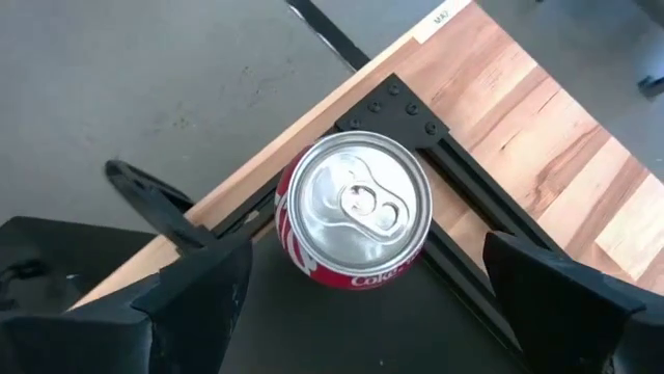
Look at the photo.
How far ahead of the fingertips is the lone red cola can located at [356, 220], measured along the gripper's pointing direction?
Approx. 0.013 meters.
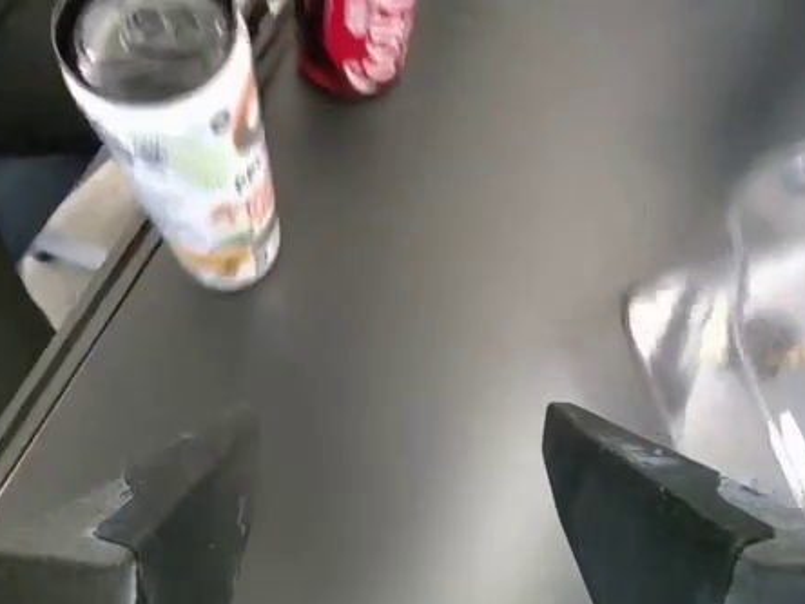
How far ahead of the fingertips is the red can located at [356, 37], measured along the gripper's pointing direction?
Approx. 0.237 meters.
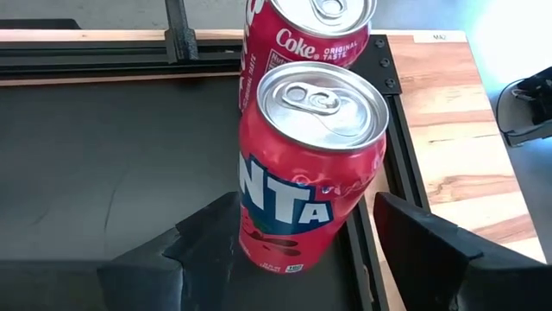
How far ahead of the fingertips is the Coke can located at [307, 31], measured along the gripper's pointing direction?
Approx. 0.039 meters.
